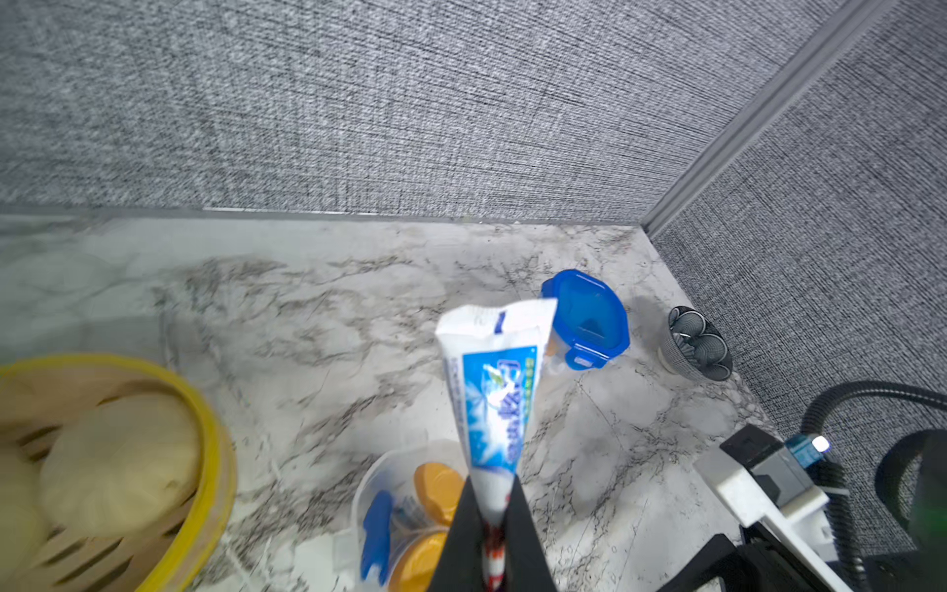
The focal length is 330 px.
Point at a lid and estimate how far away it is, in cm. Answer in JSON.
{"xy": [590, 323], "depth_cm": 28.1}
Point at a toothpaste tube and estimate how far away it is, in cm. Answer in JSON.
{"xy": [491, 352], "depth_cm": 6.5}
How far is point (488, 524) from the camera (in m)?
0.072
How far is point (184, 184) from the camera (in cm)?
34.5
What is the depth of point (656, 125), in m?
0.526
